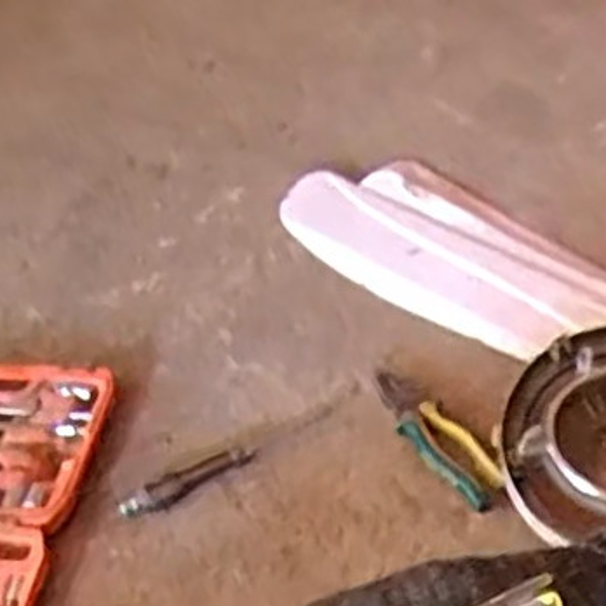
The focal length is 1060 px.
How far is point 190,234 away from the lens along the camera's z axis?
1198 millimetres

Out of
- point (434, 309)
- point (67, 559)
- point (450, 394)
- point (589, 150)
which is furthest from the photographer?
point (589, 150)

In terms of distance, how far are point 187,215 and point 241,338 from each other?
0.21 meters

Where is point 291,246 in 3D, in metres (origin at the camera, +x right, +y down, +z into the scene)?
(-0.011, -0.061, 1.183)

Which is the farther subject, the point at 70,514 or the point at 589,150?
the point at 589,150

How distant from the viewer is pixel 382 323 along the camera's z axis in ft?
3.54

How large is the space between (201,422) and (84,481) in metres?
0.12

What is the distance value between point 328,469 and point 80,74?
2.436 ft

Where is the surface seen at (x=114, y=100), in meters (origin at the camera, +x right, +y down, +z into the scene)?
(-0.232, -0.250, 1.399)

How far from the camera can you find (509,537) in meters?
0.87

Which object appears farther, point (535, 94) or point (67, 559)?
point (535, 94)

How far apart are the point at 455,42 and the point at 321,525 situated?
798 mm

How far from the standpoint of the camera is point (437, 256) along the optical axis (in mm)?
1123

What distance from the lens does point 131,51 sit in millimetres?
1514

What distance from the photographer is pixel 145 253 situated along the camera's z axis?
3.842 feet

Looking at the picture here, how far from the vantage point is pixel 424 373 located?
1014 millimetres

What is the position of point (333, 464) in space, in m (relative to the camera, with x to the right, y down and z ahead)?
(0.028, 0.147, 0.961)

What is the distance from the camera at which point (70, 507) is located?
3.022 feet

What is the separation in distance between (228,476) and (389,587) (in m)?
0.63

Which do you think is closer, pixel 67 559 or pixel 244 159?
pixel 67 559

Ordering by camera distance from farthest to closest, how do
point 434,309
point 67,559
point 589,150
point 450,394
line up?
point 589,150 > point 434,309 > point 450,394 > point 67,559

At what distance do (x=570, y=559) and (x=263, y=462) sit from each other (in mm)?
635

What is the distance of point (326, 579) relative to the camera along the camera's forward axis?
0.87 metres
